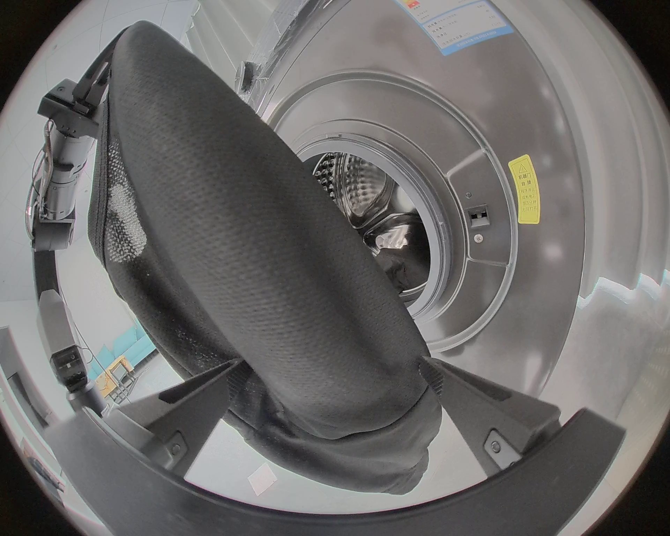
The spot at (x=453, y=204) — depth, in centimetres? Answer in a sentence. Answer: From the lens, the spot at (x=453, y=204) is about 15 cm away.
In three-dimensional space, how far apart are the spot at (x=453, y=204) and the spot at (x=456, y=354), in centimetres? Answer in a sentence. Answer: The segment joining the spot at (x=453, y=204) and the spot at (x=456, y=354) has a length of 22 cm.
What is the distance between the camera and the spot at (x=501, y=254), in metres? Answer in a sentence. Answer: The distance from the camera to the spot at (x=501, y=254) is 0.13 m.
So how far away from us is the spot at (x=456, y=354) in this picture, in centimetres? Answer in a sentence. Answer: The spot at (x=456, y=354) has a depth from the camera of 23 cm.
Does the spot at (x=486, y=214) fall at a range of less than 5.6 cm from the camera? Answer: No.
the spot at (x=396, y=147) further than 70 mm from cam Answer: Yes.
